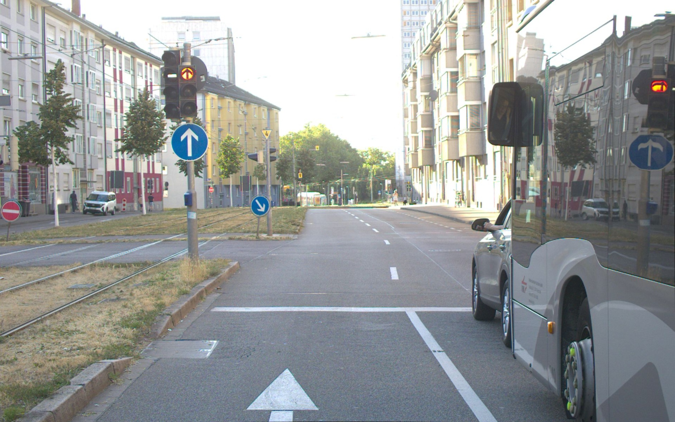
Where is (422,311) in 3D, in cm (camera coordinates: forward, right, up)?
(1543, 111, -133)

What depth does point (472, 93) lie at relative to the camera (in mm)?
66682

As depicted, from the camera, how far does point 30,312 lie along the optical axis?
50.3 ft

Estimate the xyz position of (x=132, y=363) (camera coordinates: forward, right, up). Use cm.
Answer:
(1032, -173, -134)

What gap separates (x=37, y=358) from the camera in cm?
1084

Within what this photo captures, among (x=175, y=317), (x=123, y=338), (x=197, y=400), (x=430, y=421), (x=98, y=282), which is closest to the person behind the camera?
(x=430, y=421)

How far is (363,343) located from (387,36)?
141 feet

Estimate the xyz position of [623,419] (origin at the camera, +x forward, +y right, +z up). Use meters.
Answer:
(5.73, 1.37, -1.00)

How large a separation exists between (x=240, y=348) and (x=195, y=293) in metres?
4.42

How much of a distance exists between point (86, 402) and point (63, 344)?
3761mm

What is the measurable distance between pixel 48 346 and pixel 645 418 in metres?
7.52

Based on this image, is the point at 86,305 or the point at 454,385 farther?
the point at 86,305

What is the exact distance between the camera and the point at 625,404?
576cm

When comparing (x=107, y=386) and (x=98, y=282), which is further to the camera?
(x=98, y=282)

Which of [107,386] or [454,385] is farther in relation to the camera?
[454,385]

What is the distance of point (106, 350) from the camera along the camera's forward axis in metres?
11.5

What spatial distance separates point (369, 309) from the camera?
1556cm

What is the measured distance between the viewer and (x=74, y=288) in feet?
60.9

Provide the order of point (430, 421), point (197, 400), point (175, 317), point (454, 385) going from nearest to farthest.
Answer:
point (430, 421) < point (197, 400) < point (454, 385) < point (175, 317)

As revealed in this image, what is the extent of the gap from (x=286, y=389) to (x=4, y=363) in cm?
268

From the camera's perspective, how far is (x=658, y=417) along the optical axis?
202 inches

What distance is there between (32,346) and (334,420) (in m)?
4.65

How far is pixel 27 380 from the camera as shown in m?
9.27
